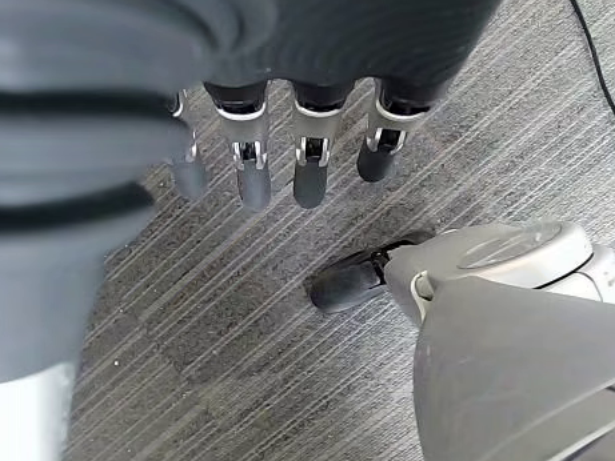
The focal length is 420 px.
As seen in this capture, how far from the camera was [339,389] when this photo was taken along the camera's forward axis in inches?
23.29

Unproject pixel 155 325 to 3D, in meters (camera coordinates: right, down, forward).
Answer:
(-0.232, 0.146, 0.615)

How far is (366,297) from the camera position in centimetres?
56.4

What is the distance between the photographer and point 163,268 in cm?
61.3

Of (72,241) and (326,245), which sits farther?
(326,245)

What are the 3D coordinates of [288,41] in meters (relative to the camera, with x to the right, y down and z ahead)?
(-0.004, -0.034, 0.080)

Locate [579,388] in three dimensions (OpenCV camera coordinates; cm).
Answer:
(6.0, 3.5, 9.6)

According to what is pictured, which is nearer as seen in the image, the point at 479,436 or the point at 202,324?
the point at 479,436

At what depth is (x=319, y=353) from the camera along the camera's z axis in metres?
0.594

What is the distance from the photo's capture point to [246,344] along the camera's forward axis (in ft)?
1.977

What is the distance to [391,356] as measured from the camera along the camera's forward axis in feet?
1.922

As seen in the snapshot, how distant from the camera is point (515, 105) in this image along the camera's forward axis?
577 millimetres

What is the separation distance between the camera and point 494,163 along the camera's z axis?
578 millimetres

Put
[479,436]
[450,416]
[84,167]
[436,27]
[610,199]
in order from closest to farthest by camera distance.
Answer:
[84,167] < [436,27] < [479,436] < [450,416] < [610,199]

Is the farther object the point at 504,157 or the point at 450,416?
the point at 504,157

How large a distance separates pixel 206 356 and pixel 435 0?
604mm

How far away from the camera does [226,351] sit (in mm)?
606

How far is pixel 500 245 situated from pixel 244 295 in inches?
16.15

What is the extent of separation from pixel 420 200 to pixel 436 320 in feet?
1.295

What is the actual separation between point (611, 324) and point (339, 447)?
1.817 feet

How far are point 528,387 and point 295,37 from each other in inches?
3.90

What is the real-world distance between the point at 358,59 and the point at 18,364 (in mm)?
81

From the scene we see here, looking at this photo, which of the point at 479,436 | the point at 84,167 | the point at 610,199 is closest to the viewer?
the point at 84,167
